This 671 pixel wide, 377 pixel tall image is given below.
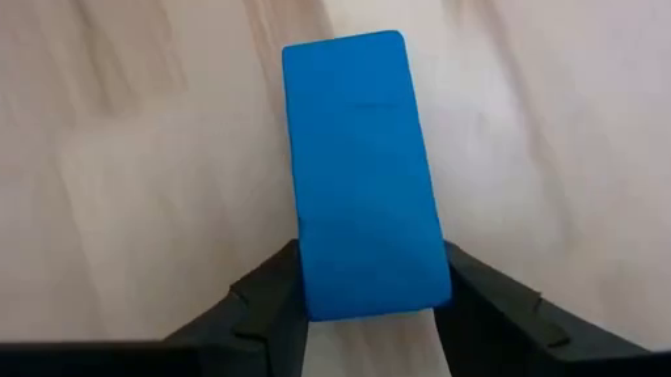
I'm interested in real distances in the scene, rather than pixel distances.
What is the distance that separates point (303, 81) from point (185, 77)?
5.1cm

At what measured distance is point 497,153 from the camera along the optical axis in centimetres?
11.8

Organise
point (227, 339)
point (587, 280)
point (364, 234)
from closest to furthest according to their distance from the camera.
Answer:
point (227, 339) → point (364, 234) → point (587, 280)

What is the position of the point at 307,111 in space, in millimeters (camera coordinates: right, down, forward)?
(-6, -17, 91)

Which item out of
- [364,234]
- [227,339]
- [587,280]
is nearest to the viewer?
[227,339]

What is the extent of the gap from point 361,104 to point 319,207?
2.4 cm

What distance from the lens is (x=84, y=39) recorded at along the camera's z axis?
0.424 ft

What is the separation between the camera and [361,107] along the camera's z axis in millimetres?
90

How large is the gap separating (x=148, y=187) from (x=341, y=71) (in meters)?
0.071

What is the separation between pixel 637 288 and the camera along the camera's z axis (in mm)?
114

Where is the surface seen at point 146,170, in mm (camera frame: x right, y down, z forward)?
(-57, -5, 127)

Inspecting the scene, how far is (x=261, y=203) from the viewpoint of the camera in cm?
12.3

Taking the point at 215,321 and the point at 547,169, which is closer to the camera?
the point at 215,321

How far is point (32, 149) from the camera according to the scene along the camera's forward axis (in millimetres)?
130

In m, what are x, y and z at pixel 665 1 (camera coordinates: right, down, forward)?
(0.090, -0.051, 0.115)

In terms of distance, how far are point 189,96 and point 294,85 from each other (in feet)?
0.156

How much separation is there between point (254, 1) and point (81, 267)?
0.095 m

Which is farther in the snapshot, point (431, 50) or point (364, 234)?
point (431, 50)

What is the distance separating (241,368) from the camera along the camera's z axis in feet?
0.154

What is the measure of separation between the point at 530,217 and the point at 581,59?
46 mm

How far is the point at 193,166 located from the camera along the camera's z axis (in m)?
0.125

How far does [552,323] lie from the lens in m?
0.064

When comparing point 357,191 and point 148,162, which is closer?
point 357,191
